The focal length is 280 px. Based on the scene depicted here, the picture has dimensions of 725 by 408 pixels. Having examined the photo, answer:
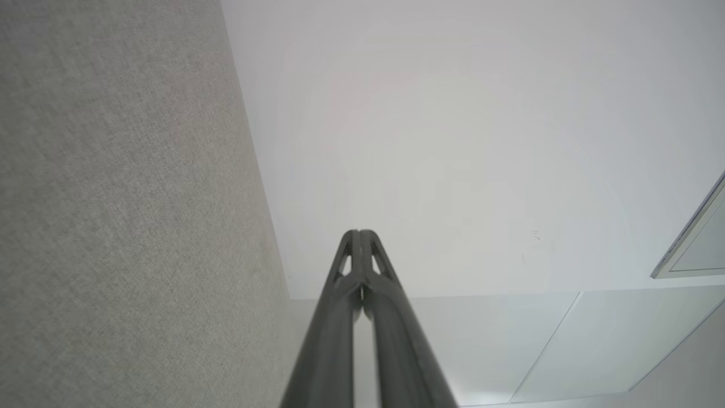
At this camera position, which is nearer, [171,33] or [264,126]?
[171,33]

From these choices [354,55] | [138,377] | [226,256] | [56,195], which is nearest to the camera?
[56,195]

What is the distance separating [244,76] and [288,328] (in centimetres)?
47.9

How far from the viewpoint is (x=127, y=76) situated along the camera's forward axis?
0.563ft

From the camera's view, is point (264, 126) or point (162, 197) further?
point (264, 126)

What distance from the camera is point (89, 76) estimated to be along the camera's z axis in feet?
0.479

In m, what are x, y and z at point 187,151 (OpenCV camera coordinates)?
(-0.142, -0.037, 0.230)

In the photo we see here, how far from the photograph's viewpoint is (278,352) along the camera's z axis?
0.467m

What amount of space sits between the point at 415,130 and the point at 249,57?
1.066 feet

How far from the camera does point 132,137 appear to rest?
175 mm

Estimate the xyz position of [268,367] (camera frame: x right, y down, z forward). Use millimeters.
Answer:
(-134, 255, 409)

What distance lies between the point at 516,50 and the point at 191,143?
1.585 feet

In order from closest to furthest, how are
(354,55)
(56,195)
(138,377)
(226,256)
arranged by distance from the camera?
(56,195), (138,377), (226,256), (354,55)

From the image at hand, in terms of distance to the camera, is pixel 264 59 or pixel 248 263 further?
pixel 264 59

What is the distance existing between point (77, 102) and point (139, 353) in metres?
0.156

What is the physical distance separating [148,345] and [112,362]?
2.6 centimetres

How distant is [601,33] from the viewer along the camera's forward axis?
424 millimetres

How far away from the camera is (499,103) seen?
484 millimetres

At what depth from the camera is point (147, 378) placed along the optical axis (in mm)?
181

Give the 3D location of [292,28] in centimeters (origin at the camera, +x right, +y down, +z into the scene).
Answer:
(-11.0, -27.8, 45.9)

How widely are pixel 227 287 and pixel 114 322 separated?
0.133m

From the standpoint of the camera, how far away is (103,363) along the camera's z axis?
0.151 m

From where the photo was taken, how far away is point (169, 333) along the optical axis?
20.2 cm
